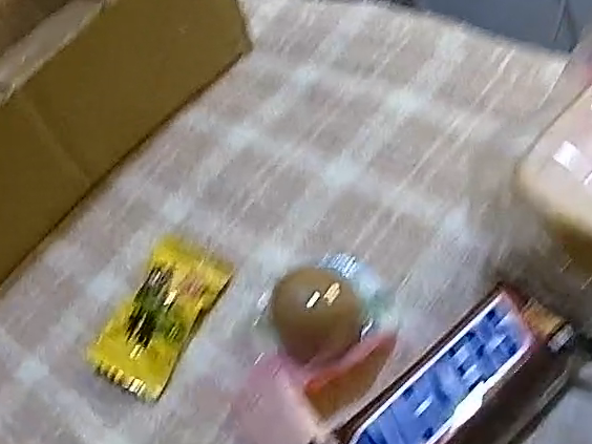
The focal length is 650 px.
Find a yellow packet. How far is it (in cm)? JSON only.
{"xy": [153, 325], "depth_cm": 18.7}
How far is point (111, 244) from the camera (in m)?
0.220
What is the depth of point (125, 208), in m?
0.228
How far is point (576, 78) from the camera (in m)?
0.176
